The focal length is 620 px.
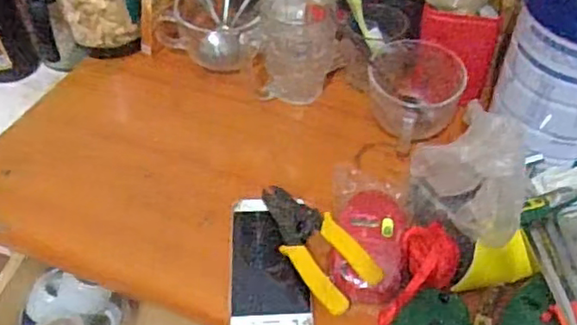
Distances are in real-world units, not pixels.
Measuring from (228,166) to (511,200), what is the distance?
0.321 metres

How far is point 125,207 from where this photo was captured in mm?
632

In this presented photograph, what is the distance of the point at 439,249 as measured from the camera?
52.3 cm

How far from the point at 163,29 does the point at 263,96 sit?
142 millimetres

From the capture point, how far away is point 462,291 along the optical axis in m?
0.520

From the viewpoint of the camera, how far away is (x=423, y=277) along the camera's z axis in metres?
0.513

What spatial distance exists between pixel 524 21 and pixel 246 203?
12.09 inches

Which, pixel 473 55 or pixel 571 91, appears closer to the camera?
pixel 571 91

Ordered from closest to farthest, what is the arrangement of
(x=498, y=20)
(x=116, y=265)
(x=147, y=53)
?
(x=116, y=265)
(x=498, y=20)
(x=147, y=53)

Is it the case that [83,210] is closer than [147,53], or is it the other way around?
[83,210]

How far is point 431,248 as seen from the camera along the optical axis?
1.714 ft

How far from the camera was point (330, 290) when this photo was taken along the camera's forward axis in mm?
518

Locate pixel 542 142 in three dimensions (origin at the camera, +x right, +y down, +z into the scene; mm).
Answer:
(243, -19, 576)

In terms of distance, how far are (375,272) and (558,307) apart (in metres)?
0.147

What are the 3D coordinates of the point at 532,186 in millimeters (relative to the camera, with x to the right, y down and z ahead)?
(237, 23, 583)

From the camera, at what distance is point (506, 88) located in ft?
1.920

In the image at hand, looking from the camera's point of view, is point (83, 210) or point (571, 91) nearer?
point (571, 91)

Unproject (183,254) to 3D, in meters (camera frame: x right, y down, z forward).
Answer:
(-0.100, 0.088, 0.594)

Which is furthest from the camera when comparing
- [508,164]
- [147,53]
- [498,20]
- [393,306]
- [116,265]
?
[147,53]

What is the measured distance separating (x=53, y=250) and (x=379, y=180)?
12.84 inches

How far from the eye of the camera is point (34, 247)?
0.574 metres

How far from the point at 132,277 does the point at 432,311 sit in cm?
27.2

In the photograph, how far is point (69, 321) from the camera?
0.645 m
